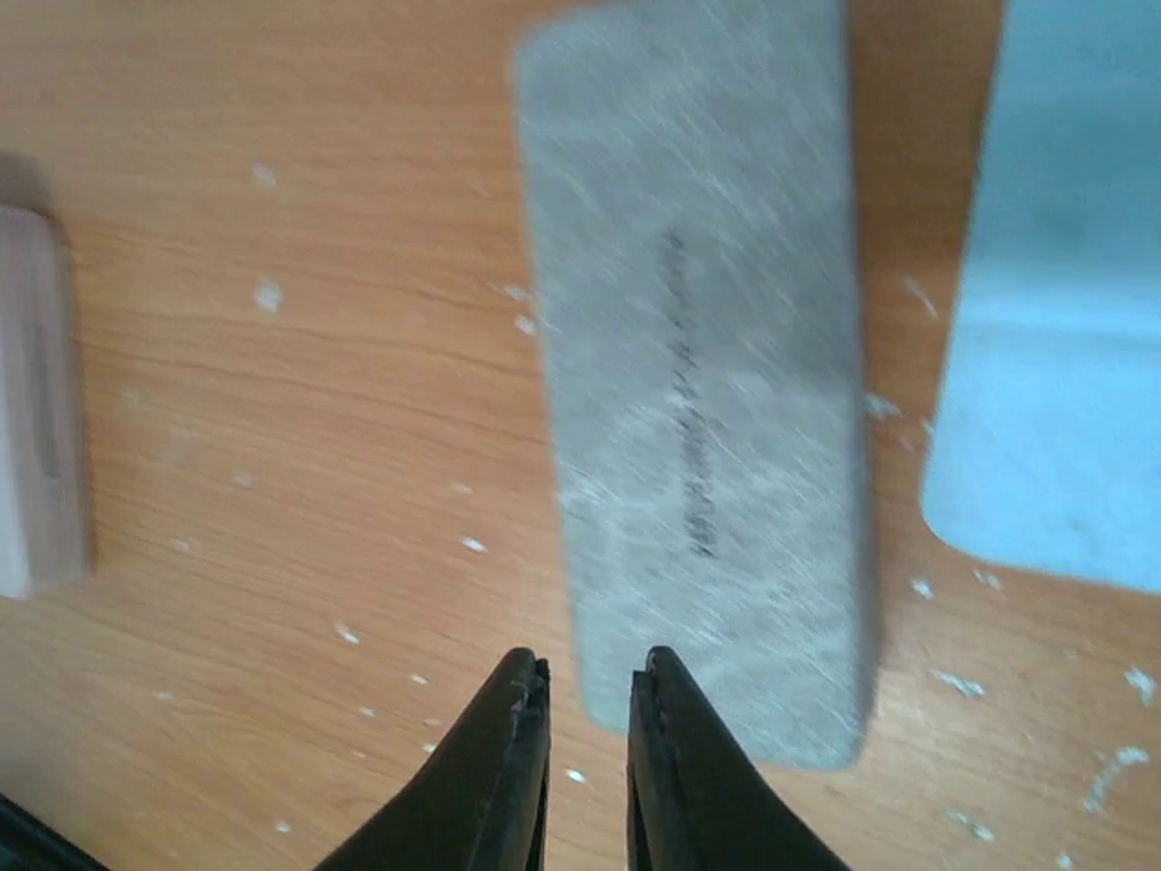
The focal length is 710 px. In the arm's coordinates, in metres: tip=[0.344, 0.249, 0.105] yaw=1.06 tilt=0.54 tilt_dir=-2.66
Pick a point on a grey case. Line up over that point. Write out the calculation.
Grey case: pixel (697, 380)
Spot straight below the gripper: (719, 539)
Error right in the picture ~ -0.006 m
Error up in the picture ~ 0.032 m
Picture right, in the arm's axes = (cos(yaw), sin(yaw)) = (cos(1.06), sin(1.06)) = (0.489, 0.872)
Picture up, in the arm's axes = (-sin(yaw), cos(yaw)) = (-0.872, 0.489)
Move = error right * picture right + error up * picture up = -0.006 * (0.489, 0.872) + 0.032 * (-0.872, 0.489) = (-0.031, 0.010) m
New position = tip + move = (0.344, 0.249) + (-0.031, 0.010) = (0.313, 0.259) m
Distance to move = sqrt((-0.031)**2 + 0.010**2) = 0.033 m
Lined up before the move (within 0.02 m)? 0.033 >= 0.02, so no
